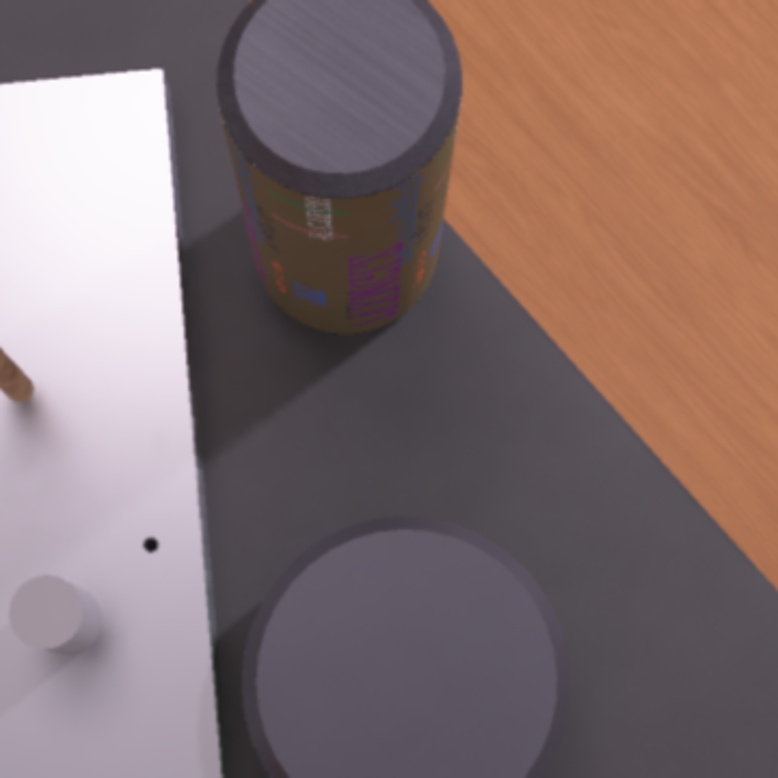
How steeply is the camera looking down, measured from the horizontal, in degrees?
79
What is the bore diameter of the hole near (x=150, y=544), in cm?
0.4
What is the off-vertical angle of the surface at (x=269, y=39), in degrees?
90
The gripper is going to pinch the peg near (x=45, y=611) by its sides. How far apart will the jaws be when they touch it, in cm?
1.8
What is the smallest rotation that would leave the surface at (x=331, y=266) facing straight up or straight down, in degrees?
90
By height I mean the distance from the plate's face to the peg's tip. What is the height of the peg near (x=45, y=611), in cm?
3.3
